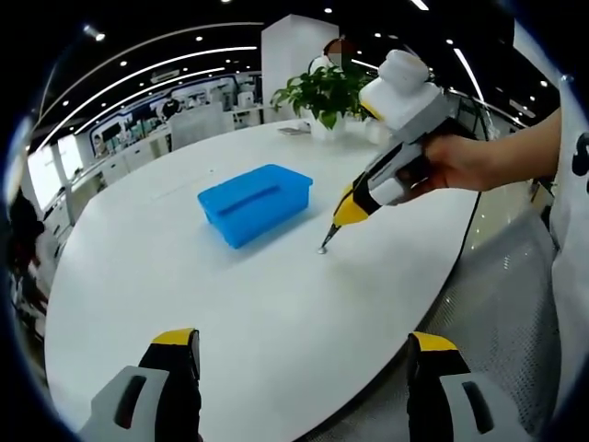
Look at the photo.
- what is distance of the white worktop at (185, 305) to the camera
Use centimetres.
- 20.3 centimetres
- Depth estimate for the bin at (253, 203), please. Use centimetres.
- 35.6 centimetres
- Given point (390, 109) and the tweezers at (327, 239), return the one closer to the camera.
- point (390, 109)
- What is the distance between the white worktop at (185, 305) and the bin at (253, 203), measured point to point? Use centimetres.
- 22.1 centimetres
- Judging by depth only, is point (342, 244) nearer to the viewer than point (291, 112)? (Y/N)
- Y
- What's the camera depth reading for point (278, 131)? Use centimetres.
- 84.4 centimetres
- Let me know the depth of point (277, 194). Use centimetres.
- 37.9 centimetres
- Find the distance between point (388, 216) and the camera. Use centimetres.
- 33.2 centimetres
